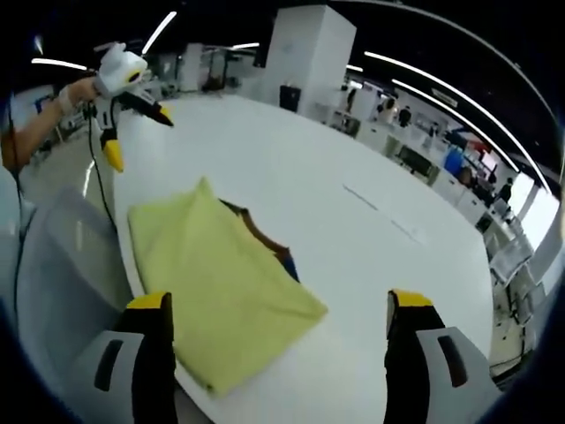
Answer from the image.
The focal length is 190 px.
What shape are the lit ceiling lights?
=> Long, thin strips
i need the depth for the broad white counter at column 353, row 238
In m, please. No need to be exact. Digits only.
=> 0.37
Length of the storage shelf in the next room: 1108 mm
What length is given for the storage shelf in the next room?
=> 1108 mm
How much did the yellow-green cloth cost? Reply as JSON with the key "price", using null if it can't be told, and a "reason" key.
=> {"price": null, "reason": "The photo can't show what the cloth cost."}
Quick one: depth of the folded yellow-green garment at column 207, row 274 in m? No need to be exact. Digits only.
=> 0.26
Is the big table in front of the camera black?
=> No, the big table is white.
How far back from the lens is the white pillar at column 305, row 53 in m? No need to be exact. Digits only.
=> 2.06
